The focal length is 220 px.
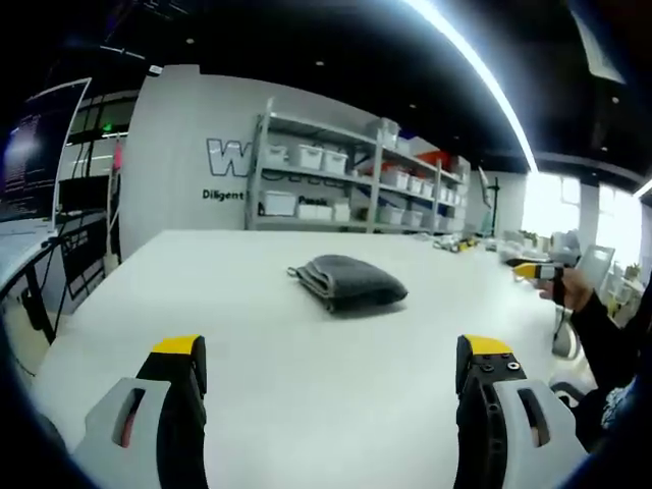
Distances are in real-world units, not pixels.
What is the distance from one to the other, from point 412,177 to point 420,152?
1.541m

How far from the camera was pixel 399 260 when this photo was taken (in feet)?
2.584

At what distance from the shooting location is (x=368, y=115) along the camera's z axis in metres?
3.212

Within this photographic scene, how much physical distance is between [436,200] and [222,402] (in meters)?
4.075

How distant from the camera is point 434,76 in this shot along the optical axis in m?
2.009

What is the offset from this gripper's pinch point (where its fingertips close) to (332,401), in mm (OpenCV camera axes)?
(5, 101, 43)

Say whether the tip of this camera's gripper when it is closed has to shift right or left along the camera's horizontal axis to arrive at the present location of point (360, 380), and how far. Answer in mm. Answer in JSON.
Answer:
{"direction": "right", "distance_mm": 36}

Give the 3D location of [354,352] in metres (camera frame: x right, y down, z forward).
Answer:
(0.031, 0.139, 0.251)

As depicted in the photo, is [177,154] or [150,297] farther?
[177,154]

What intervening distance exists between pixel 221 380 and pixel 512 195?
684.0cm

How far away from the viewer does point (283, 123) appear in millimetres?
2162

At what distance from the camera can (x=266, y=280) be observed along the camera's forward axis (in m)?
0.455

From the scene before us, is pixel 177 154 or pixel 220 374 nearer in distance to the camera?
pixel 220 374

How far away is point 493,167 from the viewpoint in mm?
4666

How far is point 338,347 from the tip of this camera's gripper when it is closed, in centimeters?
16.0

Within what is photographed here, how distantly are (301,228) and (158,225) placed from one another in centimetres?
192.2

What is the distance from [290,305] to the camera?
36.4 cm

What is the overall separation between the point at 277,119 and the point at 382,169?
218.0cm

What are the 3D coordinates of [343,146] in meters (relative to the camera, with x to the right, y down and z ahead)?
(0.210, -1.471, 3.028)

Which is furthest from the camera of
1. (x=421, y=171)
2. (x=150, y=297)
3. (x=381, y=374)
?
(x=421, y=171)

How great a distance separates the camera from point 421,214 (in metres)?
3.622

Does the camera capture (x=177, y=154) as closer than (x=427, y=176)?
Yes

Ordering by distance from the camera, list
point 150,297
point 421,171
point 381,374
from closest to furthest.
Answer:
point 381,374
point 150,297
point 421,171

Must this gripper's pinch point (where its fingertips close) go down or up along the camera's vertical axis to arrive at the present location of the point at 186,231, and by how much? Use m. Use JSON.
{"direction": "up", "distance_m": 0.109}

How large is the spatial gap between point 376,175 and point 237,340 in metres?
2.759

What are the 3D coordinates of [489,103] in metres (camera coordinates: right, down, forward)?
(2.511, -2.211, 2.146)

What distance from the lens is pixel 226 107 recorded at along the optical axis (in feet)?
6.938
